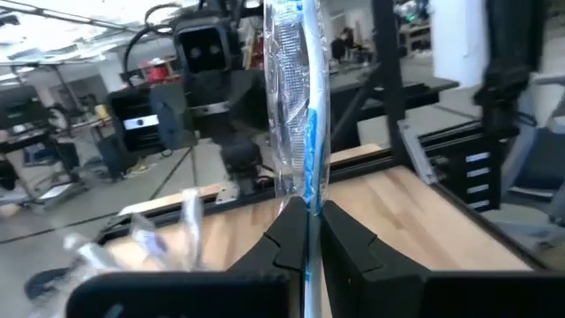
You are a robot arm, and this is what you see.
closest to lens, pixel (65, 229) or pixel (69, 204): Pixel (65, 229)
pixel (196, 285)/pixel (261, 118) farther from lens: Pixel (261, 118)
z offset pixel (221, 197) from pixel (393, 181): 92 mm
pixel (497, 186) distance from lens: 681 mm
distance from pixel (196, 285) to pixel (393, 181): 616 mm
